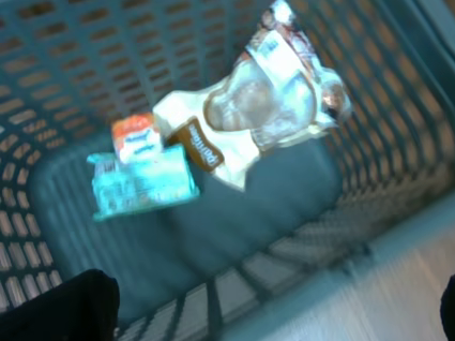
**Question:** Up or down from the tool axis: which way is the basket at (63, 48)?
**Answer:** Up.

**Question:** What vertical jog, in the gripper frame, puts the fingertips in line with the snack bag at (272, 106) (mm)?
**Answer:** 41 mm down.

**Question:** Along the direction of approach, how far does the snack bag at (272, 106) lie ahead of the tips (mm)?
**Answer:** 320 mm.

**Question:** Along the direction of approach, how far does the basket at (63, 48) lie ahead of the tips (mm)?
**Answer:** 244 mm.

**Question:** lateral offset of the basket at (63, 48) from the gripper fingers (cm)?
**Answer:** 18.4 cm to the left.

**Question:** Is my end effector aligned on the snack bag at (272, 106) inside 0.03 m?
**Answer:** No.

